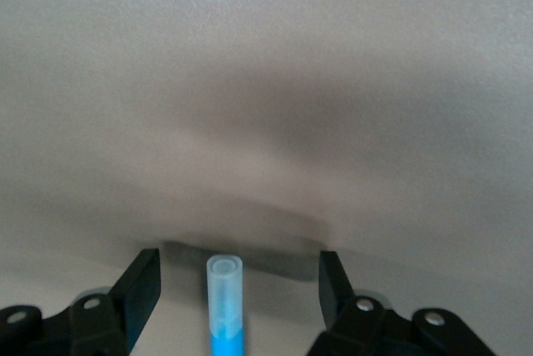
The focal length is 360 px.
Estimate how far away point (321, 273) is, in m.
0.146
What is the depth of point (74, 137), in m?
0.144
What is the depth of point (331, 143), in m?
0.138
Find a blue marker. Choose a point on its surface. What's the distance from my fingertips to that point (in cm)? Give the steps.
Where the fingertips would meet: at (242, 266), depth: about 16.4 cm
Blue marker: at (224, 305), depth: about 15.1 cm
Ahead = object depth - fingertip depth = 15.1 - 16.4 = -1.3 cm
Right of the fingertips: about -0.7 cm
Down from the fingertips: about 1.2 cm
Distance = sqrt(ahead^2 + right^2 + down^2) = sqrt((-1.3)^2 + (-0.7)^2 + 1.2^2) = 1.9 cm
